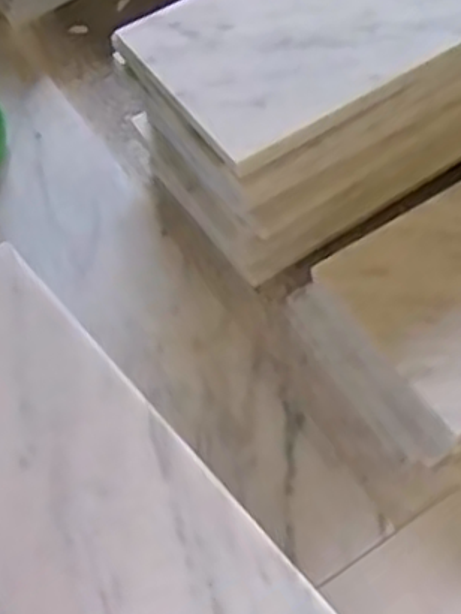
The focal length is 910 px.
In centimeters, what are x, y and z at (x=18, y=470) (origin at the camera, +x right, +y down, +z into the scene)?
(-10.6, 8.1, 46.2)

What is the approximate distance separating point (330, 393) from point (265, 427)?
0.201ft

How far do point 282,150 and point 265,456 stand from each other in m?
0.205

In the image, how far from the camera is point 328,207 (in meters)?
0.673

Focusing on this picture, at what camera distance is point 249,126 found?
1.879ft

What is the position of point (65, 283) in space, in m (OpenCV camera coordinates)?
(-0.131, -0.020, 0.723)

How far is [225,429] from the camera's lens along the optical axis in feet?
2.098

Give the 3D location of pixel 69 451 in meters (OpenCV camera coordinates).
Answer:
(-0.081, 0.072, 0.466)

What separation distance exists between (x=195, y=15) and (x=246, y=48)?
0.146ft

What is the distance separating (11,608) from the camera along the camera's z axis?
41.9 centimetres

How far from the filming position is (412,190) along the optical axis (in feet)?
2.417

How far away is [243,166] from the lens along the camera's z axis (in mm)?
564

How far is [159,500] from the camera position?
0.447 m

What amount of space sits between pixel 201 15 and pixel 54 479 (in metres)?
0.331

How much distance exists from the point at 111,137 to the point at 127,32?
194 millimetres

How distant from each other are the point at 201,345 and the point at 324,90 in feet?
0.685

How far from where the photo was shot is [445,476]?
61.5 centimetres

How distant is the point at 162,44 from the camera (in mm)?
598
